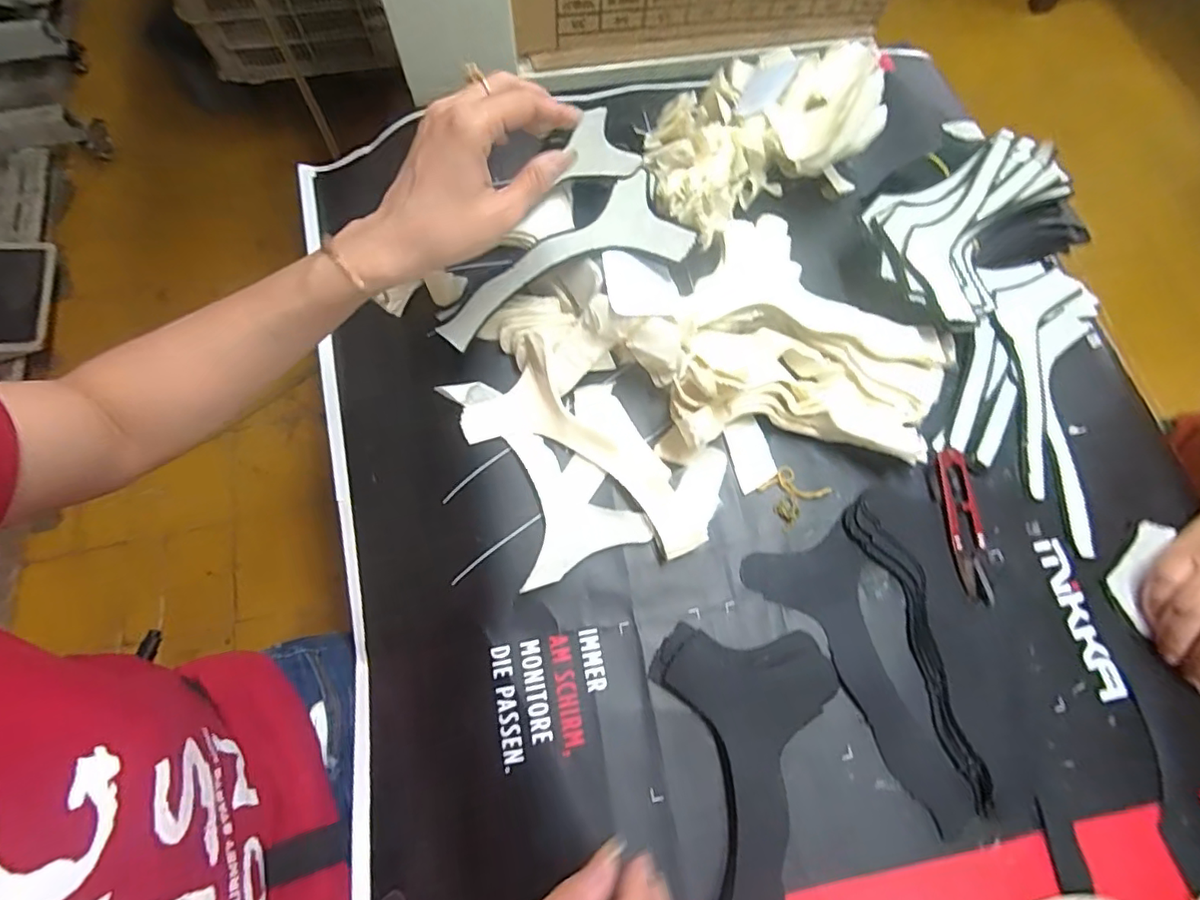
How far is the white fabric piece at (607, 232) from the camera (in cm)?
40.2
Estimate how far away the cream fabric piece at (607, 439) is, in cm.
38.4
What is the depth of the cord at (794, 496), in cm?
39.5
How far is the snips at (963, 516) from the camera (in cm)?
38.5
